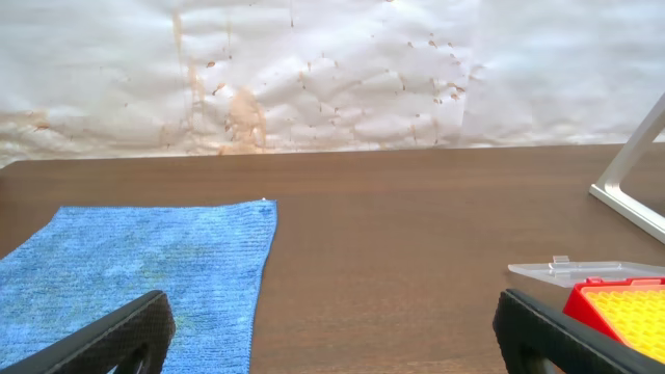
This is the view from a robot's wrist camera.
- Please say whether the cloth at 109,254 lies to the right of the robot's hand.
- no
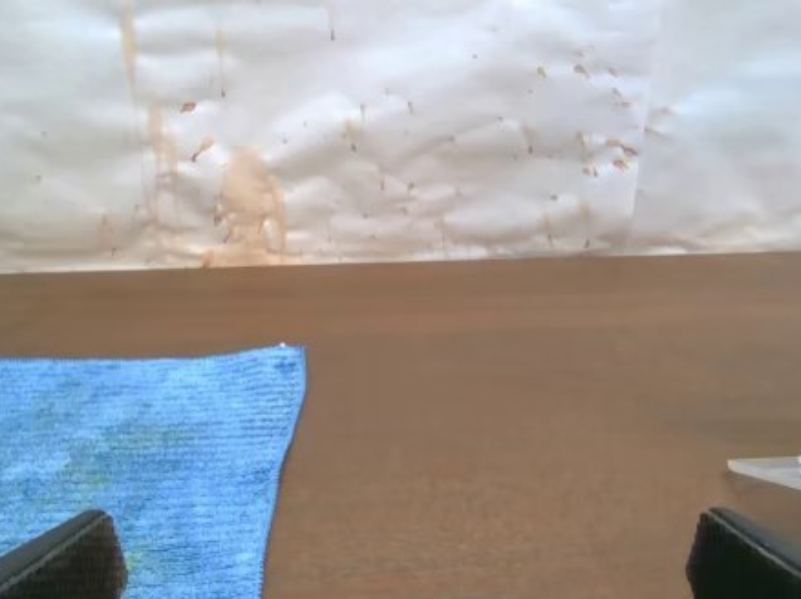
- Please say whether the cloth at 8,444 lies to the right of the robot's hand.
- no
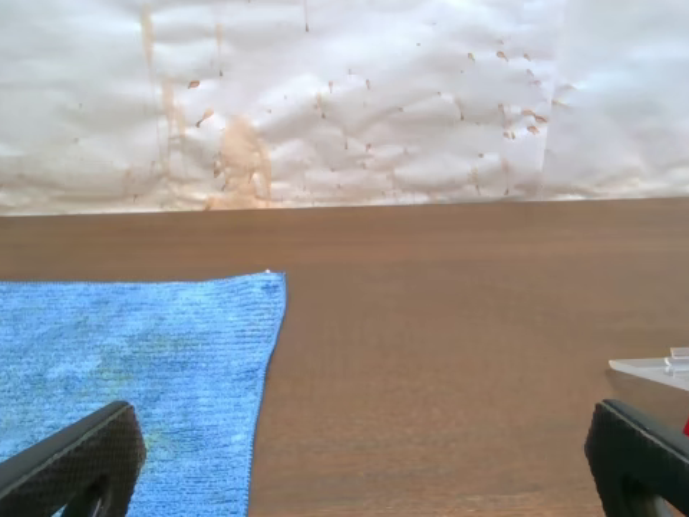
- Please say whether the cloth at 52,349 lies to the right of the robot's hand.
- no
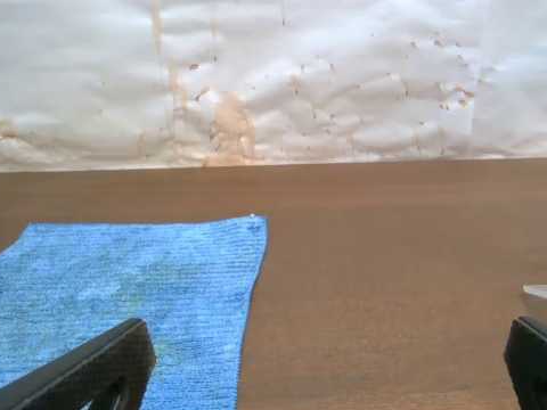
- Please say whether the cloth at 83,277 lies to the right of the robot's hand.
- no
